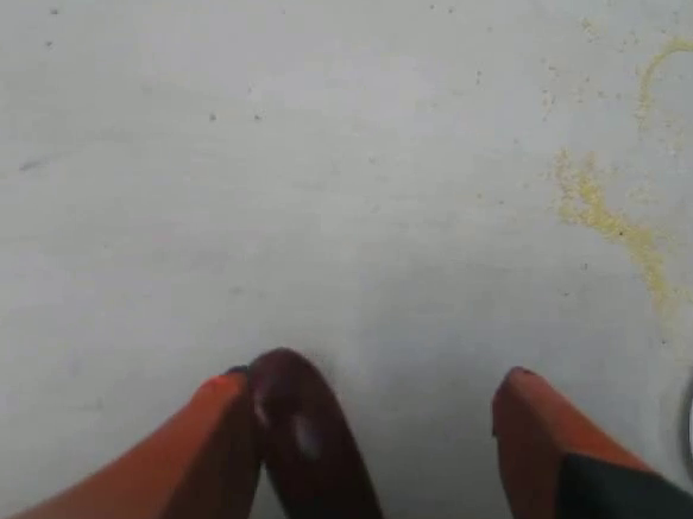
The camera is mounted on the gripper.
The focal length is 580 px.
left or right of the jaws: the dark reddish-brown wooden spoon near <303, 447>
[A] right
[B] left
B
